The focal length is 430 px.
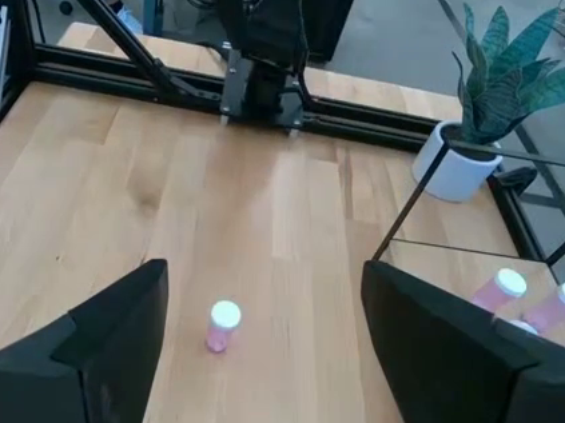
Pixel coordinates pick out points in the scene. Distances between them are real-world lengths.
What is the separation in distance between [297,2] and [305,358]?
420 millimetres

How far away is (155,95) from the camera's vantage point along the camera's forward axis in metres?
0.64

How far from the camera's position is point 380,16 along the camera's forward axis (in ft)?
10.55

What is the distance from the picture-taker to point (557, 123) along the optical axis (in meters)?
2.88

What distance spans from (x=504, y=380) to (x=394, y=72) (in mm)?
2837

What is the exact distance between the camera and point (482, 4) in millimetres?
3763

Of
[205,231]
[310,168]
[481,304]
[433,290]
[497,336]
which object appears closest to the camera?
[497,336]

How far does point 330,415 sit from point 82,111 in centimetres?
51.3

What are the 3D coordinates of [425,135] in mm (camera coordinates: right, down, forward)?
(229, -125, 740)

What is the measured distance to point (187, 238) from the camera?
500 millimetres

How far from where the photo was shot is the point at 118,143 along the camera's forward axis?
0.57m

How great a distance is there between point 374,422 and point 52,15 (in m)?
2.58

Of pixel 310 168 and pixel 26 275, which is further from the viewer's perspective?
pixel 310 168

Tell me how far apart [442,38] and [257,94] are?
3.00m

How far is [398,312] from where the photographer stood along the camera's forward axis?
0.307 ft

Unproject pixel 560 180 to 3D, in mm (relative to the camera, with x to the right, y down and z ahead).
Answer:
(1443, -162, 2466)

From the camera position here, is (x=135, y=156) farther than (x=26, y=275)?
Yes

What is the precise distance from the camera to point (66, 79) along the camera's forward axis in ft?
2.04

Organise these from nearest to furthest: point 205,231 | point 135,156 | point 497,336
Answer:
point 497,336, point 205,231, point 135,156

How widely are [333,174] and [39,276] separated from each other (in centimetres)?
41.3

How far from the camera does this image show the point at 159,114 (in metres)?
0.64

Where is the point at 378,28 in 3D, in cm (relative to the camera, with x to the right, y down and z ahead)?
(64.7, -126.1, 307.0)
